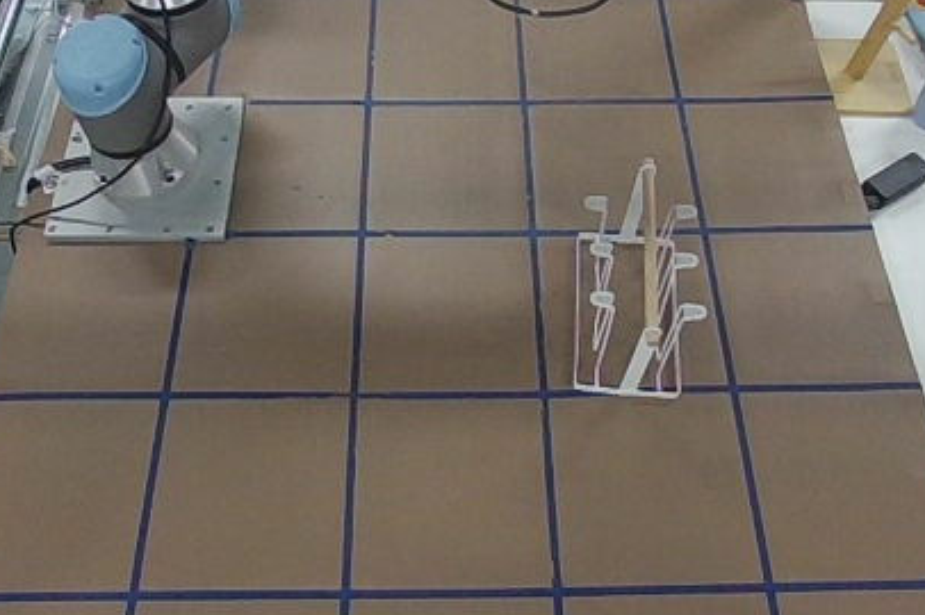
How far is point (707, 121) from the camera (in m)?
1.276
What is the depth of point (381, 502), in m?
0.998
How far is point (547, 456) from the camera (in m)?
1.024
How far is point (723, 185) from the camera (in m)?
1.220
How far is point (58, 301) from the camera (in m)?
1.128
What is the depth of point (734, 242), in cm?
117.2
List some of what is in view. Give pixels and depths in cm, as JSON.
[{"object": "wooden stand base", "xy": [871, 71], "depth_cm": 139.7}, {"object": "white wire cup rack", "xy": [625, 335], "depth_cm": 108.5}, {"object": "black power adapter", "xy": [914, 169], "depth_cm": 130.3}]
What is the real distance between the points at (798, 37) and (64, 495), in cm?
126.3
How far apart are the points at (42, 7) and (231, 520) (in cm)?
211.9
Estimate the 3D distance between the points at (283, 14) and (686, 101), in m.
0.667
